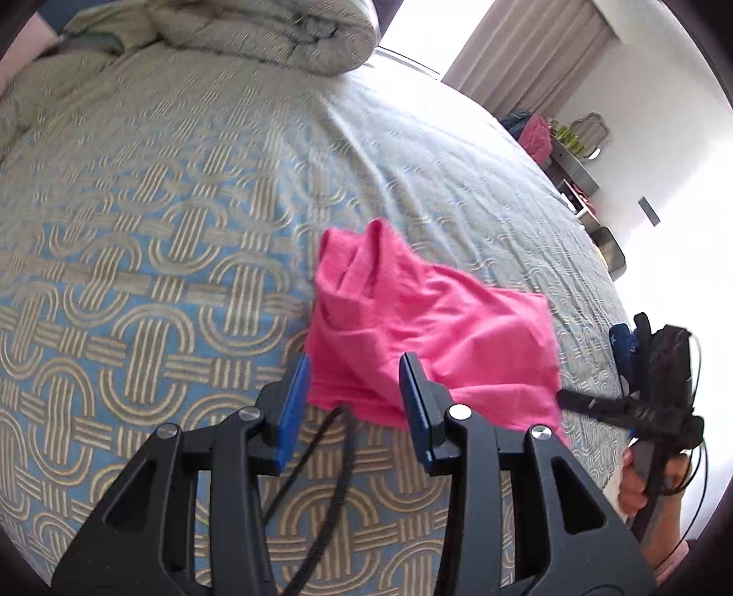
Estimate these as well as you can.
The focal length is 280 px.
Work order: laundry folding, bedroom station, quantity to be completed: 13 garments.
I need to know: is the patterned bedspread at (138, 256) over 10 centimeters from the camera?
yep
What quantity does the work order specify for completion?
The work order specifies 13 garments.
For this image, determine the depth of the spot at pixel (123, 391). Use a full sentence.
The distance from the camera to the spot at pixel (123, 391) comes out to 12.4 centimeters.
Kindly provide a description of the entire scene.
A bed with a blue and beige geometric cover fills most of the view, and a folded bright pink cloth item lies on it near the open black and blue gripper jaws. A rolled or bunched quilt lies at the far end, with a curtain and assorted items beyond the bed. At the right, a hand holds another black device with cables.
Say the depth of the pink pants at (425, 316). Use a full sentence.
The distance from the camera to the pink pants at (425, 316) comes out to 22.7 centimeters.
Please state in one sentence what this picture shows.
The picture shows a folded pink cloth item lying on a bed with a patterned cover, with the open jaws of a gripper in the foreground.
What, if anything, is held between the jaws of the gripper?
Nothing is held.
